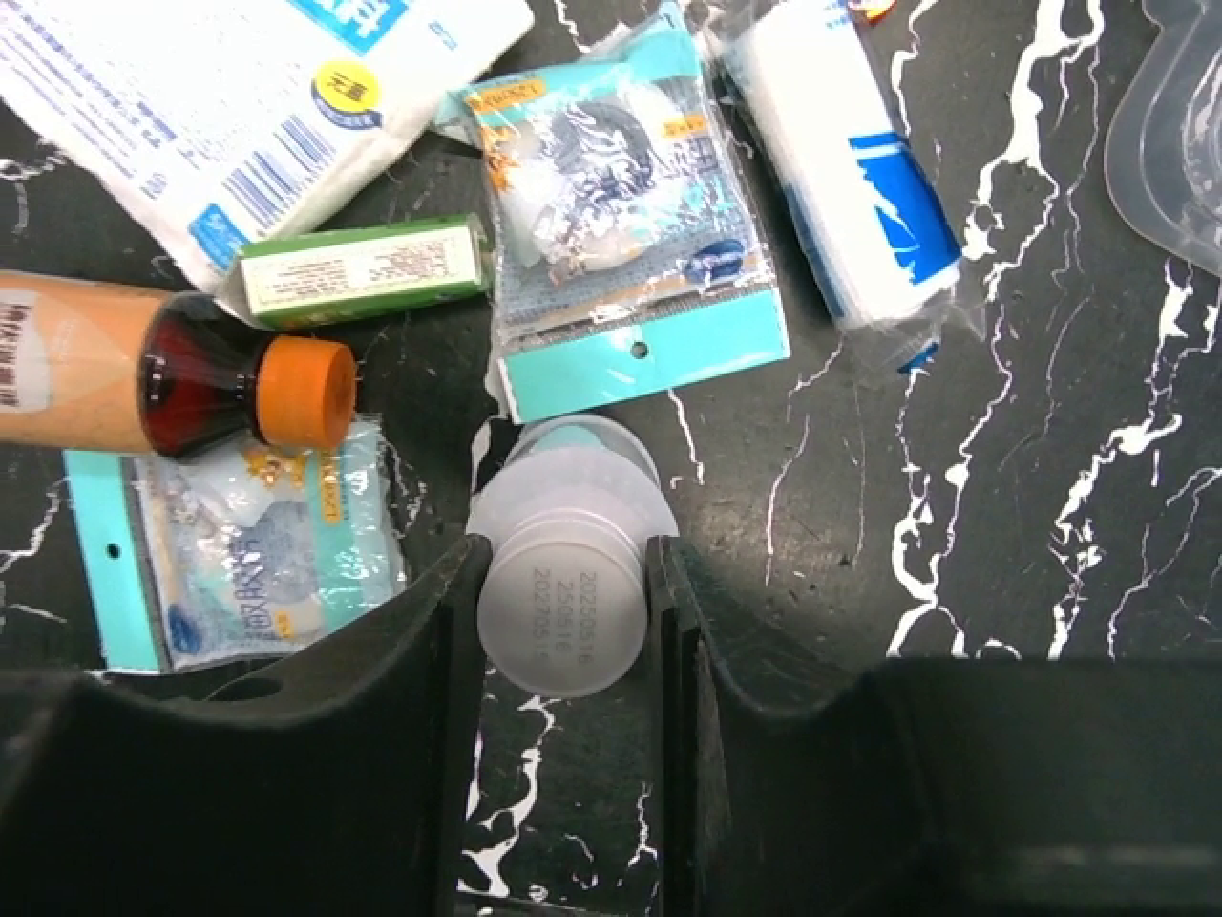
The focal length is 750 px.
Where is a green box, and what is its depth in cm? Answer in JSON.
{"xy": [363, 272], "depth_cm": 18.0}
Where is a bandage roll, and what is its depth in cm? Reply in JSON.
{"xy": [841, 163], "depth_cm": 18.3}
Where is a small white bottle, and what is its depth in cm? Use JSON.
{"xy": [564, 583], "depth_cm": 12.3}
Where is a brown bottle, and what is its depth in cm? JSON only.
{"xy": [172, 363], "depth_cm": 17.6}
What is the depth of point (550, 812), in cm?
24.9
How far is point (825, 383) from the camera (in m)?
0.223
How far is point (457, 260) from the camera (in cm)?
18.0
